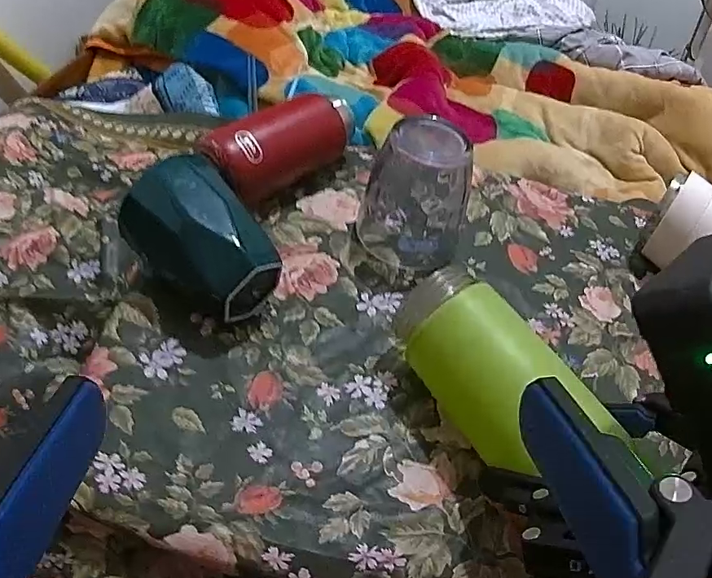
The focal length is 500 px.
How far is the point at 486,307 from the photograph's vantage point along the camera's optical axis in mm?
248

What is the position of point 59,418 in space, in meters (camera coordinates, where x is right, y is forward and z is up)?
(-0.060, 0.088, -0.028)

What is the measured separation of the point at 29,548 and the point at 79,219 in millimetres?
365

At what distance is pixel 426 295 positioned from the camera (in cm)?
25.3

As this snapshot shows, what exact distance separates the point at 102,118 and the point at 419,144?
50.1cm

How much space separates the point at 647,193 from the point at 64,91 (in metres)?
0.864

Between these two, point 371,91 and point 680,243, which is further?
point 371,91

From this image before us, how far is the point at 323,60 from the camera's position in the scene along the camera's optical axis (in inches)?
29.29

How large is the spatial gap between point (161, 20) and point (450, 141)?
1.947 ft

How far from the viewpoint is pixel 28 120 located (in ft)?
1.558

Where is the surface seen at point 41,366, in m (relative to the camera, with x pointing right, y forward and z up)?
(-0.217, 0.299, -0.060)

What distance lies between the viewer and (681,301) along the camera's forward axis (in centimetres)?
11.5

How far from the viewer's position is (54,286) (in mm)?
326

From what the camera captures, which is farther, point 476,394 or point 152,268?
point 152,268

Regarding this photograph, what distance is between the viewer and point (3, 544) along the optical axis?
6.0 centimetres

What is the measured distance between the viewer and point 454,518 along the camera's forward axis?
23.6 cm

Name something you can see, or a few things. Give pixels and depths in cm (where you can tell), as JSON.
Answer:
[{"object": "bedspread", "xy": [230, 418], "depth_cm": 25.5}, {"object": "colourful blanket", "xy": [393, 40]}, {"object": "clear glass", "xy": [417, 196]}, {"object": "red flask", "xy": [277, 145], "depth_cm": 33.4}, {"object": "green cup", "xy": [491, 359], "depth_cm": 23.5}, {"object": "dark teal cup", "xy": [199, 234], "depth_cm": 25.7}]
